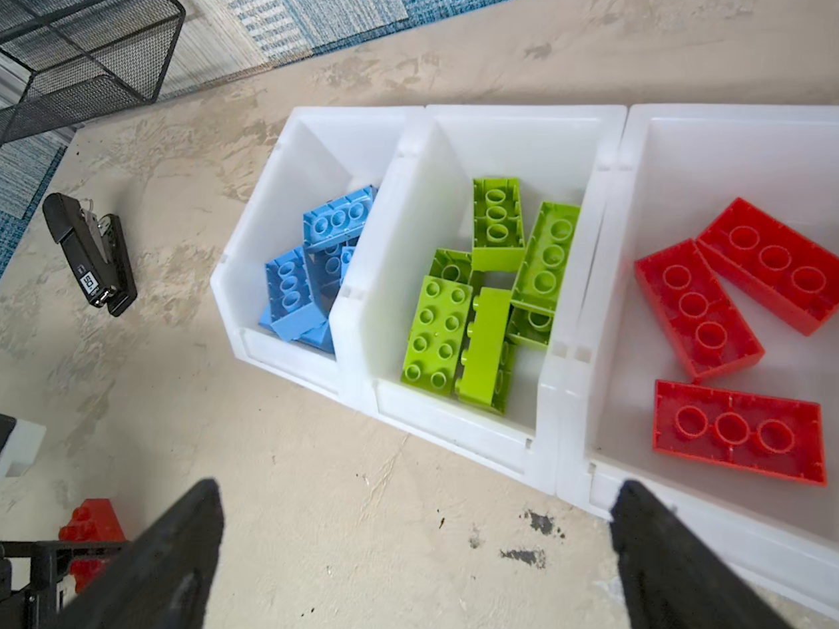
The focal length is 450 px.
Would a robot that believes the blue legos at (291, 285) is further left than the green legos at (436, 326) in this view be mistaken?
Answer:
no
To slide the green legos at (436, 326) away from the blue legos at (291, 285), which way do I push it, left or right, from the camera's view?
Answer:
right
